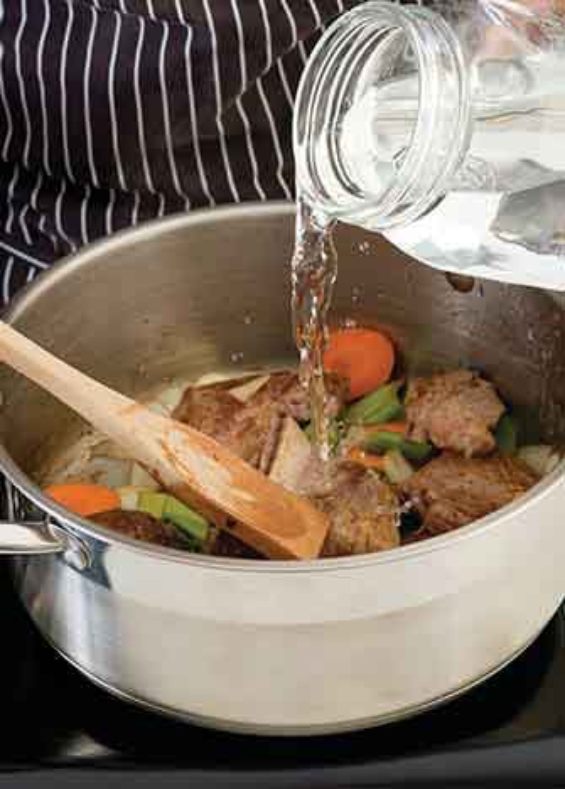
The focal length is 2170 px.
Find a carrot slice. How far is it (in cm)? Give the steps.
Pixel: (85, 498)
Endpoints: (46, 493), (118, 503)
Span in pixels = sqrt((118 - 46)**2 + (503 - 493)**2) = 73 px
Real span ~ 3.0 cm
Depth = focal length * real span / span in pixels = 2170 * 3.0 / 73 = 89.2 cm
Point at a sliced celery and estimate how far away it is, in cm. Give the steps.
Pixel: (398, 445)
Endpoints: (366, 440), (430, 452)
Span in pixels = sqrt((430 - 366)**2 + (452 - 440)**2) = 65 px
Real span ~ 2.8 cm
Depth = focal length * real span / span in pixels = 2170 * 2.8 / 65 = 93.5 cm
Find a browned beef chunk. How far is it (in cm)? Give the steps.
Pixel: (250, 415)
Endpoints: (176, 418), (343, 402)
Span in pixels = sqrt((343 - 176)**2 + (418 - 402)**2) = 168 px
Real span ~ 7.1 cm
Depth = focal length * real span / span in pixels = 2170 * 7.1 / 168 = 91.7 cm
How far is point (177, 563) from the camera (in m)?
0.728
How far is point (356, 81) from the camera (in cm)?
78.5
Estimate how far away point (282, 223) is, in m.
0.919
